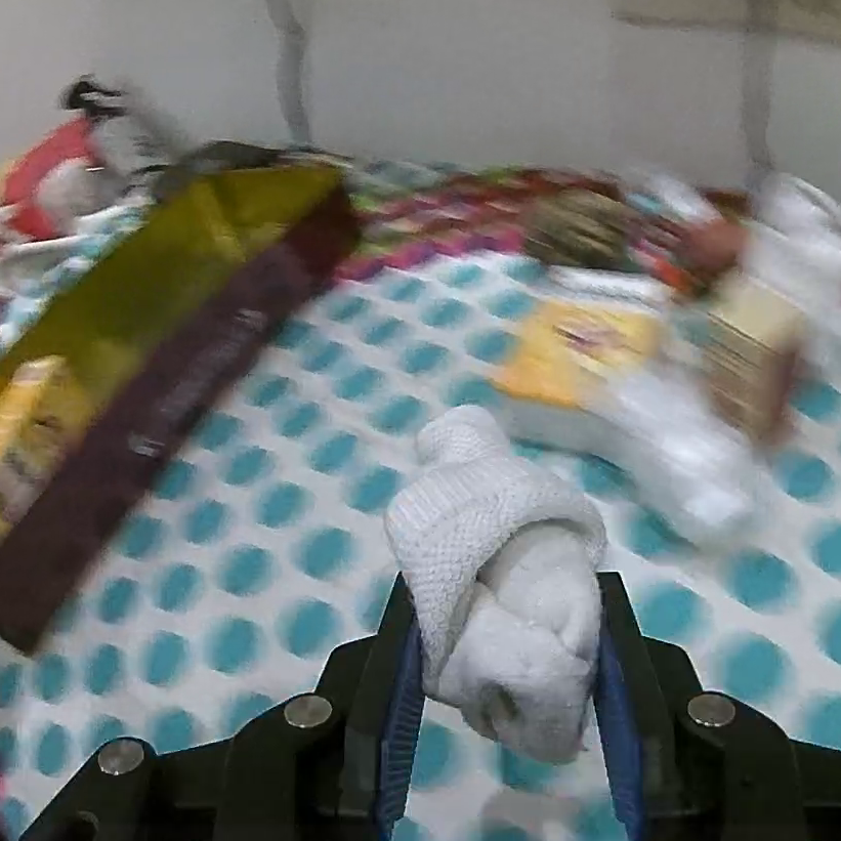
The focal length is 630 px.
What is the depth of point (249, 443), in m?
0.288
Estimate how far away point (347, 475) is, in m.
0.264
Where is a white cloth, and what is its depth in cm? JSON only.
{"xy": [496, 546], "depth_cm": 10.6}
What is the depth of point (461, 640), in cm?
10.0
